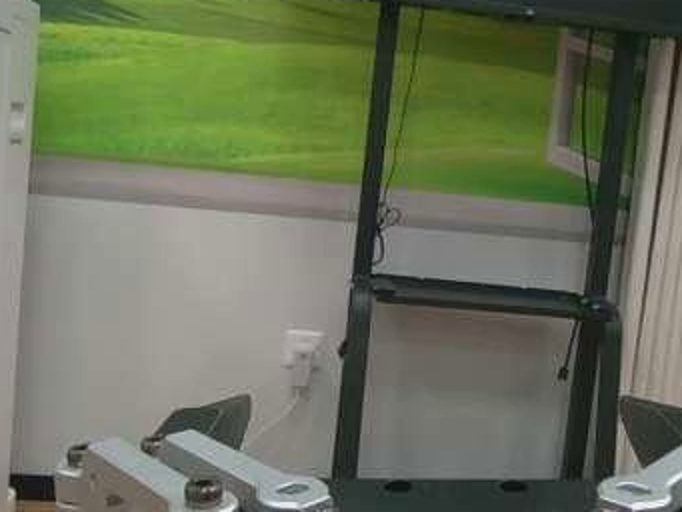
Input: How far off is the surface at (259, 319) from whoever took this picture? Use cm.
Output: Approximately 175.7 cm
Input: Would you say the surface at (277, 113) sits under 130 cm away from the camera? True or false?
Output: False
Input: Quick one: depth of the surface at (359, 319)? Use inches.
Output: Approximately 59.6 in
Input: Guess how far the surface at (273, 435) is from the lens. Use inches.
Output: Approximately 70.7 in
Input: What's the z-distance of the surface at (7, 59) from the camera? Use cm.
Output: Approximately 129.7 cm
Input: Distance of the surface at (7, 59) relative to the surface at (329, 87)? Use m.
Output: Approximately 0.650 m
